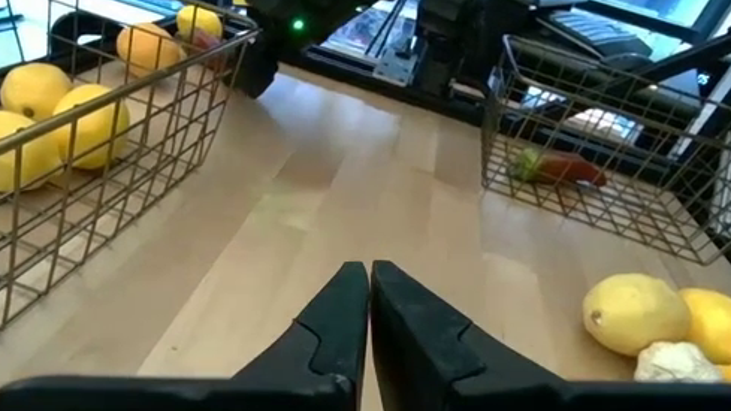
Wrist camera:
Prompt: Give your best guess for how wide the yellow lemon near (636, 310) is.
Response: I'd say 6.4 centimeters.

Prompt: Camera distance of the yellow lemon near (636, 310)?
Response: It's roughly 31.2 centimeters from the lens.

